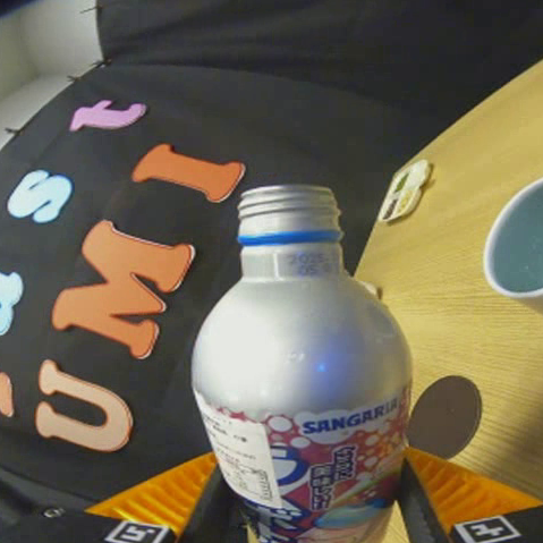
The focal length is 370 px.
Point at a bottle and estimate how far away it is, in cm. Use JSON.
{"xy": [299, 355], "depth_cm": 8.4}
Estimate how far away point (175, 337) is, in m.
0.754
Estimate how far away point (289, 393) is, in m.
0.084
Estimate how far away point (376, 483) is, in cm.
10.2
